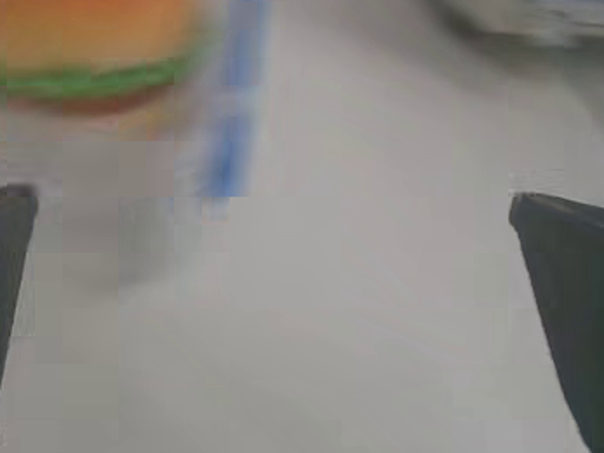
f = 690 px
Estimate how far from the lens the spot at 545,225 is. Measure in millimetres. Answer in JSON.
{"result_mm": 98}
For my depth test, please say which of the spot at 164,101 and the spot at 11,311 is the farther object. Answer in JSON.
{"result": "spot at 164,101"}
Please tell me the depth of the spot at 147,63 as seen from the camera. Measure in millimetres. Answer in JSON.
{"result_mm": 213}
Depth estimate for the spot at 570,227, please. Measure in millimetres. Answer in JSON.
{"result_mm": 92}
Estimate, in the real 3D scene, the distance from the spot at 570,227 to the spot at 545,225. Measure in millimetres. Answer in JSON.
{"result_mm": 6}
